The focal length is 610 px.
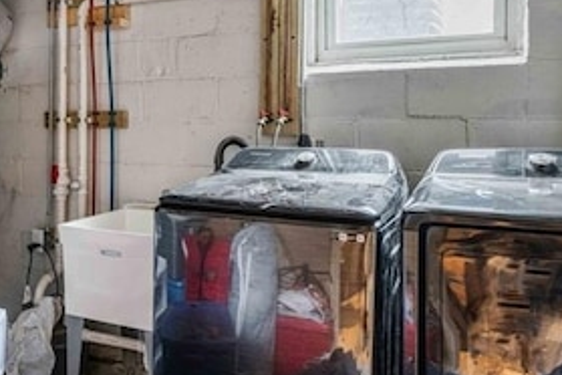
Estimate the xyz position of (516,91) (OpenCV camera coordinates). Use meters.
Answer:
(0.91, -0.39, 2.65)

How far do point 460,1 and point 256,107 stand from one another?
966 mm

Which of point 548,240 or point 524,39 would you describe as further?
point 524,39

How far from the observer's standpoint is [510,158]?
2383 millimetres

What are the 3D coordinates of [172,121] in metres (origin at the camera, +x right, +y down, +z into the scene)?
(-0.56, -0.34, 3.08)

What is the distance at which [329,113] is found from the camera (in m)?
2.86

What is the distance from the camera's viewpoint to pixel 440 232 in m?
1.70

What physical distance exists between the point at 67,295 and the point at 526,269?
1.79 m

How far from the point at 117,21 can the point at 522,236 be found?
7.44 ft

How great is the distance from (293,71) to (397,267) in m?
1.20

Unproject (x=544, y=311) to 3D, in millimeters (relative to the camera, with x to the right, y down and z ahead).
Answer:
(618, 293, 1673)

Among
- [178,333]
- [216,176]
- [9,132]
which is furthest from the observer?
[9,132]

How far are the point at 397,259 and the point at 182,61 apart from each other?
160 centimetres

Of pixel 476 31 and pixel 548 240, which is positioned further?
pixel 476 31

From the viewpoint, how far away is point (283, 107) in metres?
2.86

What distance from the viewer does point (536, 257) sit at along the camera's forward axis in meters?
1.66

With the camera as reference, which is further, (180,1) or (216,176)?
(180,1)

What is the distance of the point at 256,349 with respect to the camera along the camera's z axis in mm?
1897

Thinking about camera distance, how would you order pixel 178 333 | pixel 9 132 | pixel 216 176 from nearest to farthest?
1. pixel 178 333
2. pixel 216 176
3. pixel 9 132

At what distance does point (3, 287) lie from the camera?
11.4ft

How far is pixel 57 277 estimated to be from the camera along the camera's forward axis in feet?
10.4

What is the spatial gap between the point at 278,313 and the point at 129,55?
5.98ft

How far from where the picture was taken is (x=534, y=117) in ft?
8.69
